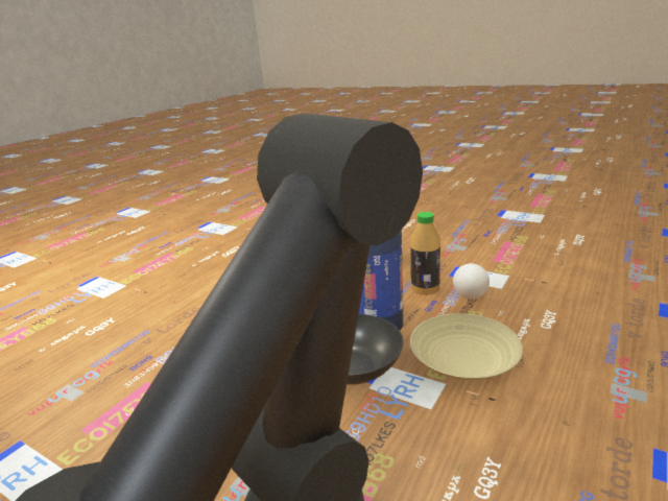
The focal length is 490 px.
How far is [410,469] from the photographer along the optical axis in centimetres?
58.6

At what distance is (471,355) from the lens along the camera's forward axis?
76.7 cm

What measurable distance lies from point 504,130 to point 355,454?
204.6 cm

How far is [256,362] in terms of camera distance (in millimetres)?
325

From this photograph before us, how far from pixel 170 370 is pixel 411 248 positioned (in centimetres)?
67.0

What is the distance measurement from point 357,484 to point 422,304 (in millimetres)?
483

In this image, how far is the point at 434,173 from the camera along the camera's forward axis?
1.692m

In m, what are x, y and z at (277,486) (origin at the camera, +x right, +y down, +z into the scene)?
(-0.051, 0.210, 0.434)

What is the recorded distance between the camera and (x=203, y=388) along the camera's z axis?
0.309 m

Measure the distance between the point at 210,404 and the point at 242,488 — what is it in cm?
33.1

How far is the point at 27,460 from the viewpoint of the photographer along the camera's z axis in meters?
0.645

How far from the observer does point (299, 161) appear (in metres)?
0.391

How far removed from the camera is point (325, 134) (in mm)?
386

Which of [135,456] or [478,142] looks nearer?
[135,456]

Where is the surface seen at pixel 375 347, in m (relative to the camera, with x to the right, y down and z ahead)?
(0.067, 0.157, 0.794)

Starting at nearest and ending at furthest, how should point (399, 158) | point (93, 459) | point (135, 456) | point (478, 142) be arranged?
point (135, 456) < point (399, 158) < point (93, 459) < point (478, 142)

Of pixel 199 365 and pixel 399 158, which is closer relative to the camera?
pixel 199 365
